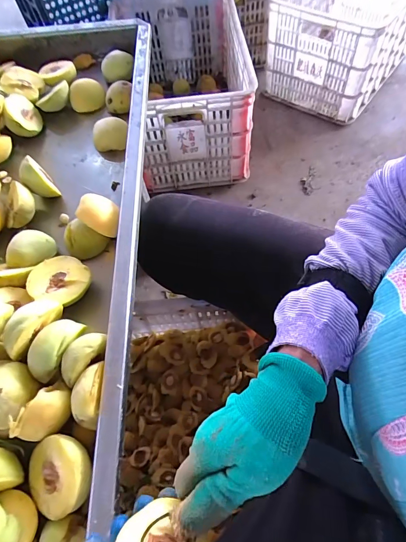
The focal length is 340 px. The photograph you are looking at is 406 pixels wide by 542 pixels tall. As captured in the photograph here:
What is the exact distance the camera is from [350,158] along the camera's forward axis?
993 mm

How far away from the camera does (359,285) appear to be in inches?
11.09

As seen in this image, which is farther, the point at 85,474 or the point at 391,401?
the point at 85,474

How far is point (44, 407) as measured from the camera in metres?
0.32

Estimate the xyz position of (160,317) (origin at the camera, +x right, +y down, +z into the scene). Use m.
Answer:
(-0.069, 0.075, 0.557)

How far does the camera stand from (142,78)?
21.06 inches

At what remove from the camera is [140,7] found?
0.95m

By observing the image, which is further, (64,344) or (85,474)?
(64,344)

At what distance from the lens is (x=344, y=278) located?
28.7 cm

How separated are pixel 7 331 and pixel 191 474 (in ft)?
0.73

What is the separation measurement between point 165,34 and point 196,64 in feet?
0.45

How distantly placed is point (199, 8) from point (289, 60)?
0.29m

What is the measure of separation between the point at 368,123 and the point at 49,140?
3.065ft

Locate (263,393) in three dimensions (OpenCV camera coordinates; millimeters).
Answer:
(43, 86, 239)

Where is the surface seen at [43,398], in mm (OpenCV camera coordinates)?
(-147, 117, 320)

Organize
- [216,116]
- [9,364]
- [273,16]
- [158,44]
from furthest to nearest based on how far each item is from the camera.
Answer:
1. [158,44]
2. [273,16]
3. [216,116]
4. [9,364]

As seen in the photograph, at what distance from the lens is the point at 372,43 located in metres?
0.83

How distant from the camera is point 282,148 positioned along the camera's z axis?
3.439 ft

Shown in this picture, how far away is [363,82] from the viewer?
0.92 metres

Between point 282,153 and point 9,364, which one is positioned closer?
point 9,364

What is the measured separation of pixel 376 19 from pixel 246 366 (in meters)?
1.26

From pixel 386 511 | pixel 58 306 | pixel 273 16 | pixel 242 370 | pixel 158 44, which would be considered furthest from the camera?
pixel 158 44

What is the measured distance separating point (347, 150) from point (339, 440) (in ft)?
2.97
